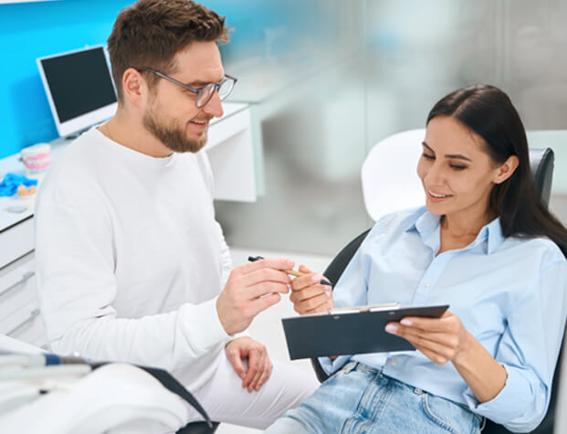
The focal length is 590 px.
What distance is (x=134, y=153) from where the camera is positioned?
1.41 m

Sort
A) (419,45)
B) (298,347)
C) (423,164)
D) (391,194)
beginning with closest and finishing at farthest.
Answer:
(298,347), (423,164), (391,194), (419,45)

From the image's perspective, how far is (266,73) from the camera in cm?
324

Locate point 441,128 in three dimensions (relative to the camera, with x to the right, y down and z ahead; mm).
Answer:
(374, -210, 1401)

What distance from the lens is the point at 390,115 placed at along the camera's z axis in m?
3.02

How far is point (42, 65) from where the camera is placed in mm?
2551

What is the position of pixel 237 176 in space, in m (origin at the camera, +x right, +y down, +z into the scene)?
(-0.26, -0.23, 3.42)

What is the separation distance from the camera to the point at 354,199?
3.24 meters

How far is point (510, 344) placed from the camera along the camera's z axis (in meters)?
1.23

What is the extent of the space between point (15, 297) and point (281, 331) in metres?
1.23

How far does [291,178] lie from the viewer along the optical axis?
11.0ft

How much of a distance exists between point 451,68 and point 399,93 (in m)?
0.27

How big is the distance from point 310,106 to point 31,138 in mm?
1406

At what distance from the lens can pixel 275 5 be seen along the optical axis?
309 cm

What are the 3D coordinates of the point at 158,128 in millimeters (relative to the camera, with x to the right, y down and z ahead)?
(-299, -211, 1413)

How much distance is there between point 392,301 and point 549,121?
1.80 m

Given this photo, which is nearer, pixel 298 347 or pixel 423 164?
pixel 298 347

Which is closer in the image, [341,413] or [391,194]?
[341,413]

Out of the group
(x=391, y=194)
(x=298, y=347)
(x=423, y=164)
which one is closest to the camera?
(x=298, y=347)

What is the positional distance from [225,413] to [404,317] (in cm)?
64

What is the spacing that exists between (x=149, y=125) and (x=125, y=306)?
0.43m

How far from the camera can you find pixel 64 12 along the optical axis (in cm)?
286

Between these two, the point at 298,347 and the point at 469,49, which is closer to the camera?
the point at 298,347
